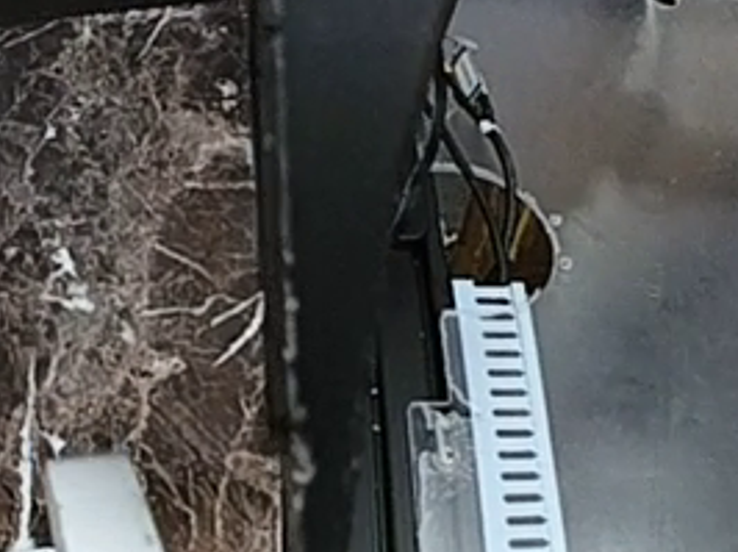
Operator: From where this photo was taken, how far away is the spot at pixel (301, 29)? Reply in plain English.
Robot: I'd say 2.8 in.
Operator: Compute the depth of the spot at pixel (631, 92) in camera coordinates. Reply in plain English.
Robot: About 24.1 in.
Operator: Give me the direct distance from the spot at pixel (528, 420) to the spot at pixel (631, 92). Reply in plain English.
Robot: Estimated: 10.5 in.
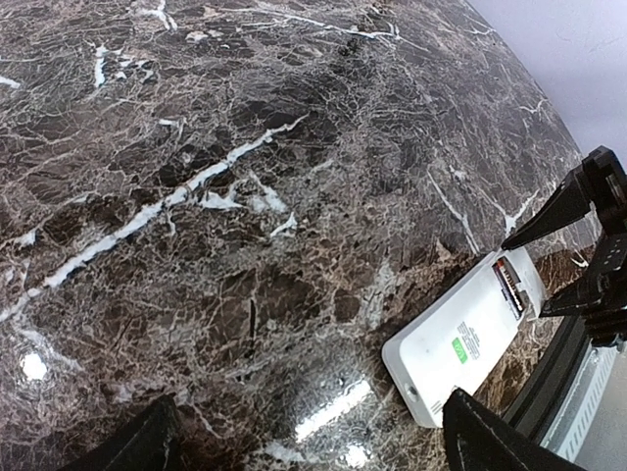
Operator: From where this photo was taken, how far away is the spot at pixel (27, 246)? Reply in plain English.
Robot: I'd say 4.6 in.
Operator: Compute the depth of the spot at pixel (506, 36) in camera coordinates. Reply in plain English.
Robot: About 21.3 in.
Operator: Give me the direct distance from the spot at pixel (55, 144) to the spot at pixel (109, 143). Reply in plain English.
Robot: Estimated: 1.2 in.
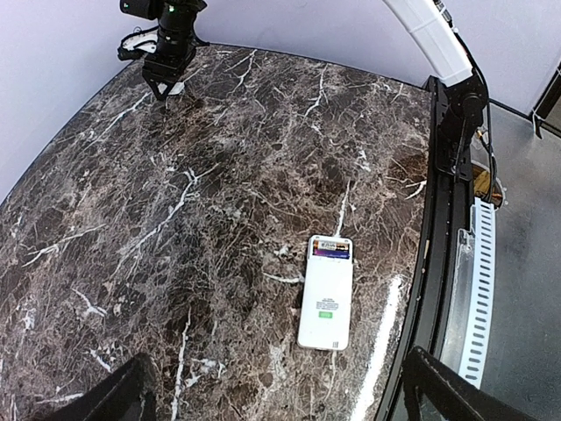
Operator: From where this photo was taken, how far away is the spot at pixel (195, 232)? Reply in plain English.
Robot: I'd say 15.2 in.
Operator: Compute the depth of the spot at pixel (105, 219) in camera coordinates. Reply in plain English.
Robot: About 15.7 in.
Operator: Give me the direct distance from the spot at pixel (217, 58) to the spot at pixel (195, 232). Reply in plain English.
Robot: Estimated: 17.6 in.
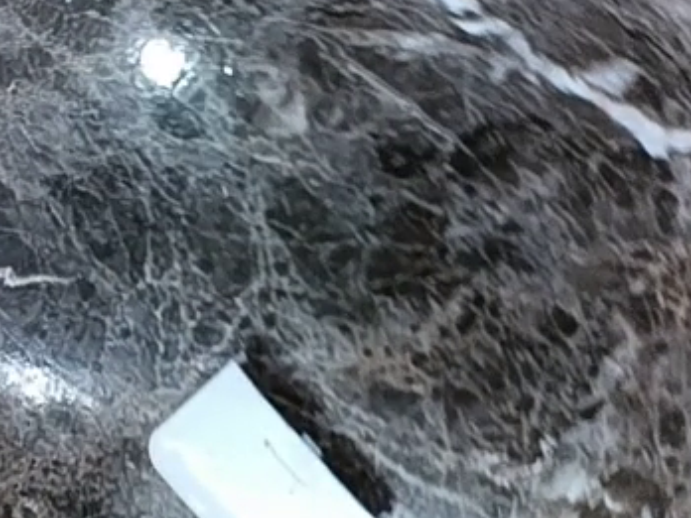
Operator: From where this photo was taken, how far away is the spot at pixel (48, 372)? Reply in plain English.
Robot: I'd say 6.8 in.
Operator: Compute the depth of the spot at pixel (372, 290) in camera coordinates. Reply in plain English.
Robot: About 6.2 in.
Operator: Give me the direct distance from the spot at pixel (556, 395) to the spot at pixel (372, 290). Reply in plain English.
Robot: Estimated: 2.0 in.
